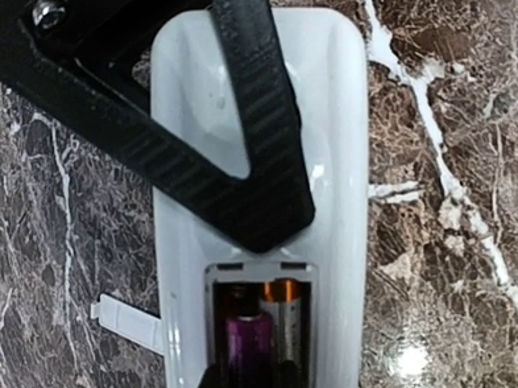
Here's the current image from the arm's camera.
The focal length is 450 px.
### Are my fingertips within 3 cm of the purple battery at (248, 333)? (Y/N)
Y

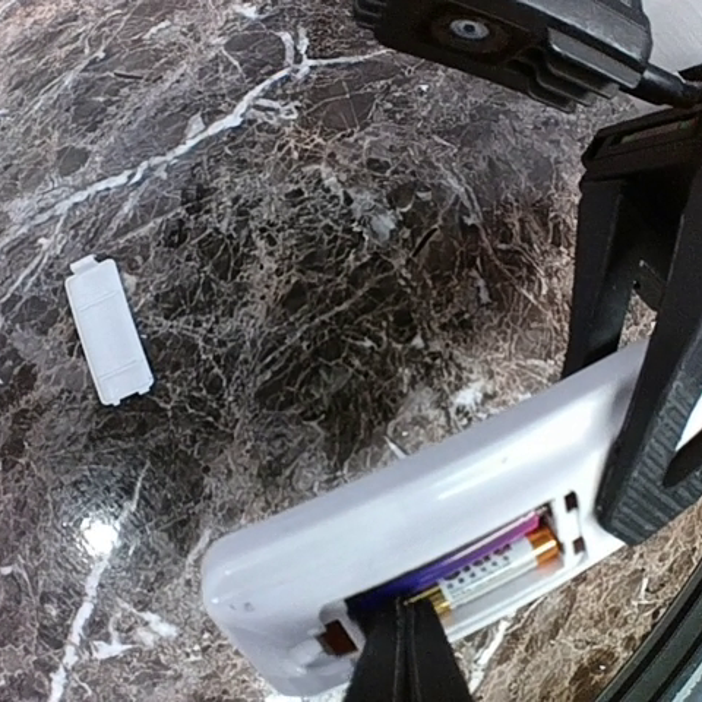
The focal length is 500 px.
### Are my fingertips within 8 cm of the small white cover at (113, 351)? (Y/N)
N

